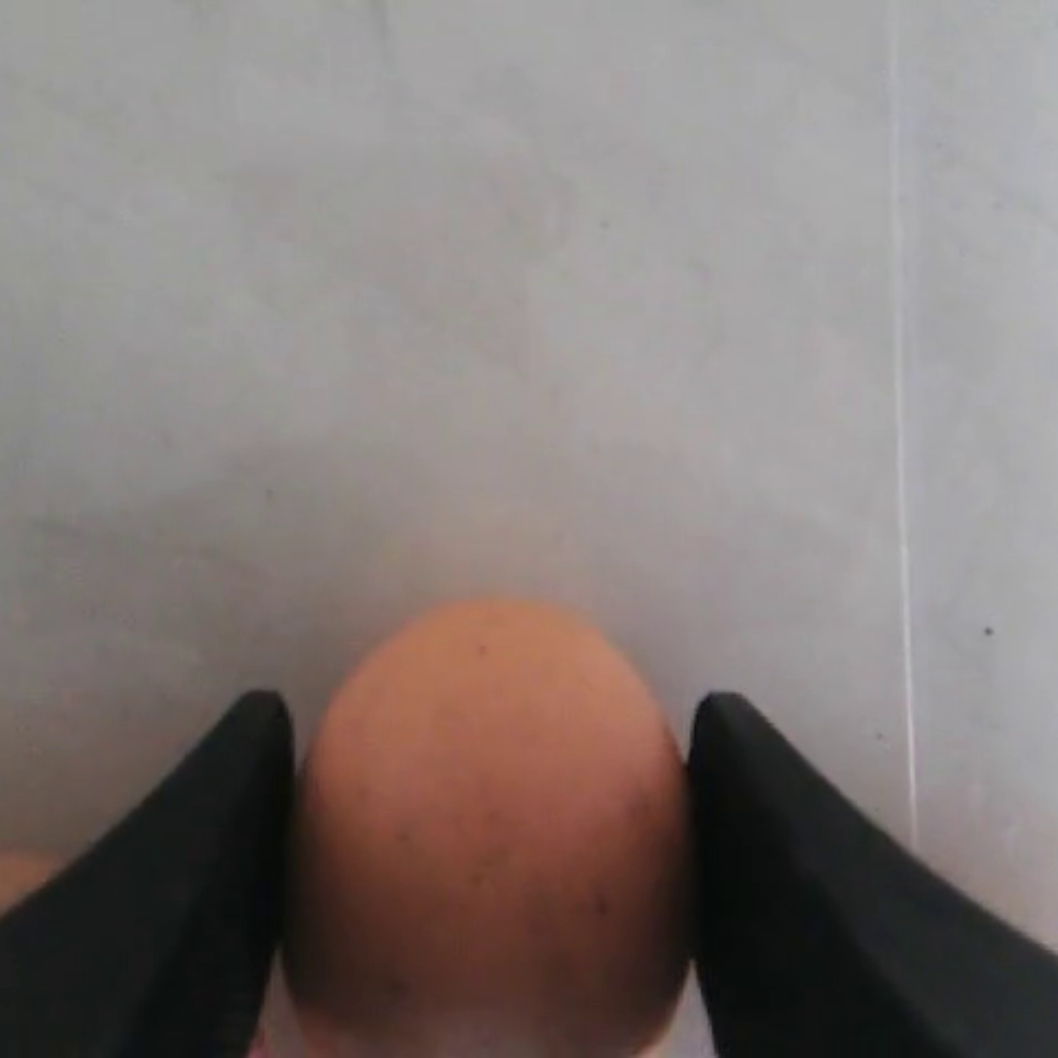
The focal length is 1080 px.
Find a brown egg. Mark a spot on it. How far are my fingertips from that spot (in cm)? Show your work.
Where the fingertips would meet: pixel (496, 771), depth: about 12.0 cm
Brown egg: pixel (492, 860), depth: about 9.4 cm
Ahead = object depth - fingertip depth = 9.4 - 12.0 = -2.6 cm
Right of the fingertips: about 0.0 cm
Down from the fingertips: about 0.1 cm
Straight-line distance = sqrt(ahead^2 + right^2 + down^2) = sqrt((-2.6)^2 + 0.0^2 + 0.1^2) = 2.6 cm
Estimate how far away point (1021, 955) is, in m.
0.071
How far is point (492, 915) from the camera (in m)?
0.093
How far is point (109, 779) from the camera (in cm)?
13.7
